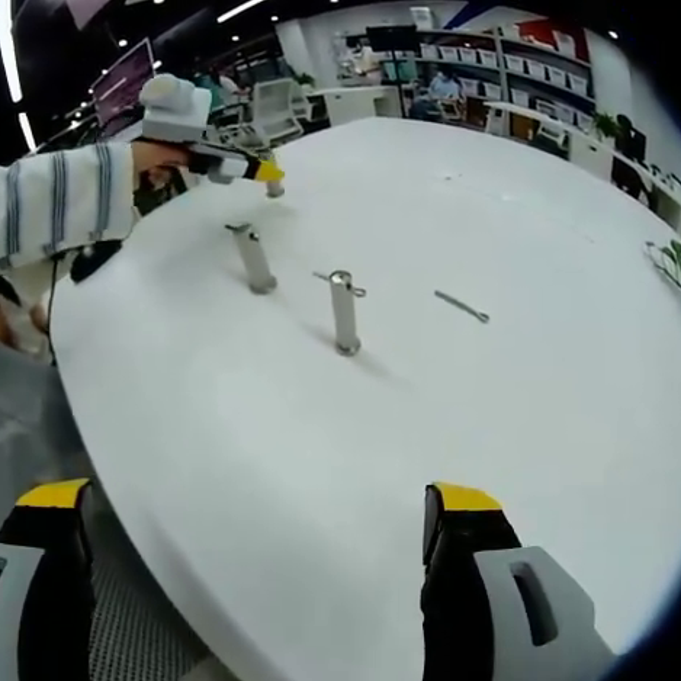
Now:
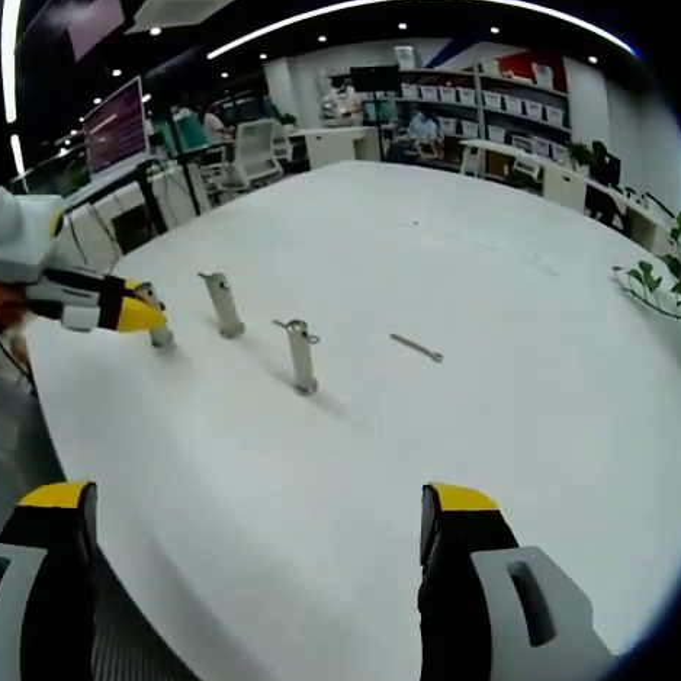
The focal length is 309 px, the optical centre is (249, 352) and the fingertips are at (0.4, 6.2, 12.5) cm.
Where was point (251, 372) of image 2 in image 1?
[287, 330]
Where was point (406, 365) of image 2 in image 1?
[451, 324]
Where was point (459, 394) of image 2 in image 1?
[506, 359]
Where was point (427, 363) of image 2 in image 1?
[473, 324]
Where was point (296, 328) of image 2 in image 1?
[339, 280]
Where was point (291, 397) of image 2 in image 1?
[330, 356]
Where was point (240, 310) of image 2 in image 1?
[271, 263]
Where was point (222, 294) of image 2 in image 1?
[252, 245]
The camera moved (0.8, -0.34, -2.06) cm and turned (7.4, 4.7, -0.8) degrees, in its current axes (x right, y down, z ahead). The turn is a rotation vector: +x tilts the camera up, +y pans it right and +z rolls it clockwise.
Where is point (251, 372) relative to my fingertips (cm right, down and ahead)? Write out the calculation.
Match in image 1: (287, 330)
Lens distortion: small
With the camera's turn undone = (287, 330) rotated by (-7.4, -4.7, 0.8) degrees = (261, 370)
Disparity in x = 261 - 251 = 10 px
Pixels from centre = 261 - 249 = 12 px
Depth = (focal length * move right - pixels from centre * move ahead) / disparity = (309 * 0.8 - 12 * (-2.06)) / 10 = (247.2 - (-24.72)) / 10 = 271.92 / 10 = 27.2 cm
Right of the camera = (x - centre x) * depth / focal length = (251 - 249) * 27.2 / 309 = 0.2 cm
Down from the camera = (y - centre y) * depth / focal length = (372 - 352) * 27.2 / 309 = 1.8 cm
From the fingertips = (right, down, depth) - fingertips = (0.2, 1.8, 27.2) - (0.4, 6.2, 12.5) = (-0.2, -4.4, 14.7) cm
If I closed now, would that point be between the fingertips? no
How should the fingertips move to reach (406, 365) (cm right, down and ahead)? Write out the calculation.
Match in image 1: (451, 324)
Lens distortion: too large to triangulate
Estimated depth: about 23.3 cm
Right of the camera: about 13.0 cm
Down from the camera: about 1.0 cm
From the fingertips = (right, down, depth) - fingertips = (13.0, 1.0, 23.3) - (0.4, 6.2, 12.5) = (12.6, -5.2, 10.8) cm
If I closed now, would that point be between the fingertips? no
